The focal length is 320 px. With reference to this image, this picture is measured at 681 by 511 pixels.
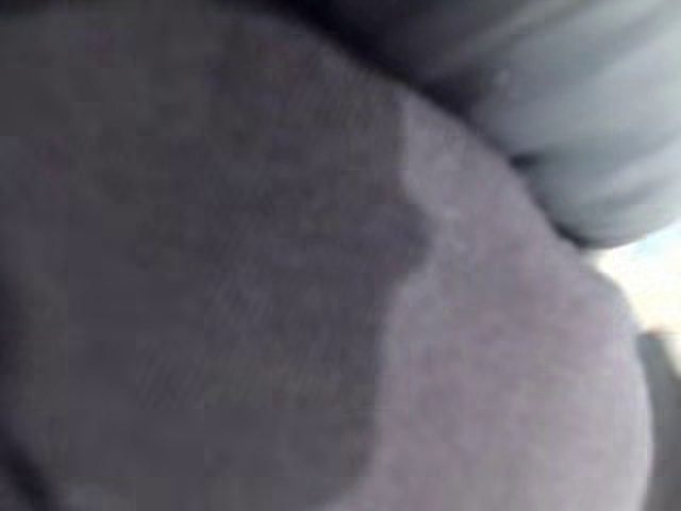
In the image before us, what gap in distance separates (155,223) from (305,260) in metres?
0.028

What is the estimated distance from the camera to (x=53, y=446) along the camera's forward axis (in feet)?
0.169

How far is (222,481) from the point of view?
0.176ft

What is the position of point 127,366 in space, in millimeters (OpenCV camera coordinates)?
(-37, 17, 54)

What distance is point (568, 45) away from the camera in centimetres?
6.1

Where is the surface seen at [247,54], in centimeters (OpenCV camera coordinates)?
(-1.9, -4.0, 6.1)

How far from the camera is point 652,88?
6.6cm

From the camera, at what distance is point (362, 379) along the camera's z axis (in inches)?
2.43

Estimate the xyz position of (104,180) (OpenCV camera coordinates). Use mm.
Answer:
(-43, -15, 57)

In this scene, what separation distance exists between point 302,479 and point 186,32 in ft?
0.276

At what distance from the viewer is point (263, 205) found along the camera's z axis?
62 millimetres

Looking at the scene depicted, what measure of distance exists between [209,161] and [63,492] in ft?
0.198

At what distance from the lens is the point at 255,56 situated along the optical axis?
61 millimetres

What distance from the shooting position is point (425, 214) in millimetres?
68

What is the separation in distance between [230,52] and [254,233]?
0.113 ft

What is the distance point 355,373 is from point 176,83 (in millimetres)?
64

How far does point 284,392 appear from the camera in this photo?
0.058 m

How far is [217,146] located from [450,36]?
0.050 meters
